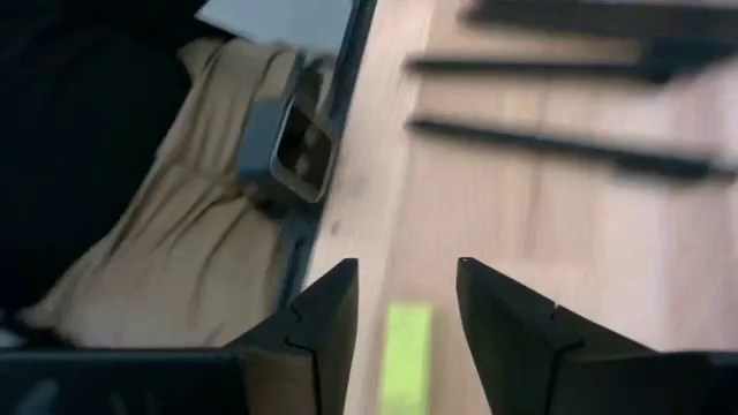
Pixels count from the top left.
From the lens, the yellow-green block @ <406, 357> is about 16.6 centimeters away.
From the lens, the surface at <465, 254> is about 17.7 centimeters away.
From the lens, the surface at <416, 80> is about 22.2 centimeters away.
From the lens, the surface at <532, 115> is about 18.8 centimeters away.
